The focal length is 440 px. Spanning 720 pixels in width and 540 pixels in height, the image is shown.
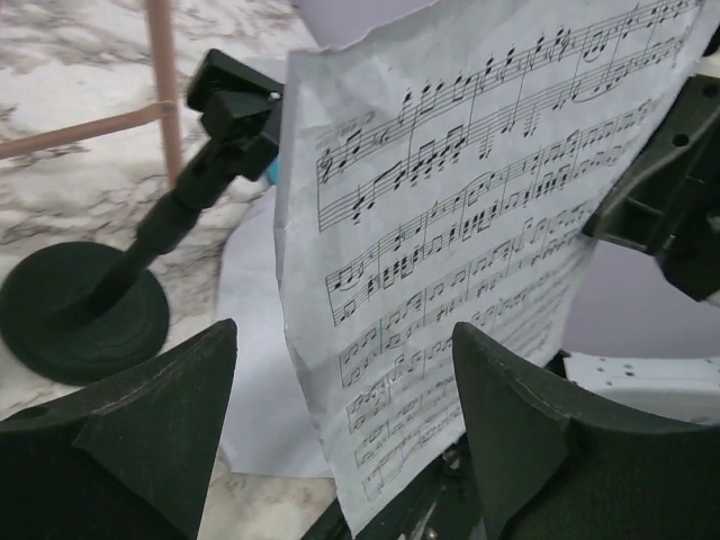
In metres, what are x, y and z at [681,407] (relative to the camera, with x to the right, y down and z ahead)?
(0.339, 0.141, 0.465)

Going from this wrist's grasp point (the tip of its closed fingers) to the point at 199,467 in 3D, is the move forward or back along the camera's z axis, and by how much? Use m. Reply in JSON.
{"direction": "back", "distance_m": 0.034}

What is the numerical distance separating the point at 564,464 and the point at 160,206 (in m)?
0.229

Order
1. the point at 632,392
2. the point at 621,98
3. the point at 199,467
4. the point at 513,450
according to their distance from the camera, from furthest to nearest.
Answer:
the point at 632,392
the point at 621,98
the point at 199,467
the point at 513,450

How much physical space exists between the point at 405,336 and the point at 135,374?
10.4cm

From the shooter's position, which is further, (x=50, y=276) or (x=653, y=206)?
(x=50, y=276)

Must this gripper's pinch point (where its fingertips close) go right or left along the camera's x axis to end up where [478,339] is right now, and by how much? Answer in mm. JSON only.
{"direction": "right", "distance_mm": 39}

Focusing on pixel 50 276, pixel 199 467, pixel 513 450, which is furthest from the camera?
pixel 50 276

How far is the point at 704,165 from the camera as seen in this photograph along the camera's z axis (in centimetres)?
26.3

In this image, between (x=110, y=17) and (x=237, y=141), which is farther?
(x=110, y=17)

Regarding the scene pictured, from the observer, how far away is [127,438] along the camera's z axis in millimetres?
80

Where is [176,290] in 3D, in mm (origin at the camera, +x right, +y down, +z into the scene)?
(-162, 13, 380)

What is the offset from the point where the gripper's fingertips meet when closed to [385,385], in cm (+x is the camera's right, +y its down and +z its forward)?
(1.6, 2.8, 3.9)

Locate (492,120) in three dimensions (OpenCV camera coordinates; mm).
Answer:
(41, -50, 142)

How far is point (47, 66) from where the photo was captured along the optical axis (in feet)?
1.294

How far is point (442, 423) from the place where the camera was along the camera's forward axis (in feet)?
0.881

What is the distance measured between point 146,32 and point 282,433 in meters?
0.482

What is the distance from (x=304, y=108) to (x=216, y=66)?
0.333 feet

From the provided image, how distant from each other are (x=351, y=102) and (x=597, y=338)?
2.600 feet

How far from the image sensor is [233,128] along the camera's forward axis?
181 mm

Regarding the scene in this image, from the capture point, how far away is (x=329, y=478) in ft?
1.308

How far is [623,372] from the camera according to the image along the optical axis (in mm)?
486

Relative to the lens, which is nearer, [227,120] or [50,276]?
[227,120]

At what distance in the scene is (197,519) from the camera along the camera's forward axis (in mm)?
114

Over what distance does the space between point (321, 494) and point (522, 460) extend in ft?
1.135

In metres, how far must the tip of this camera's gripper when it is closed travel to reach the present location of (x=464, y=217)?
0.058

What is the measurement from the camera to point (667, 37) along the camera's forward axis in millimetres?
160
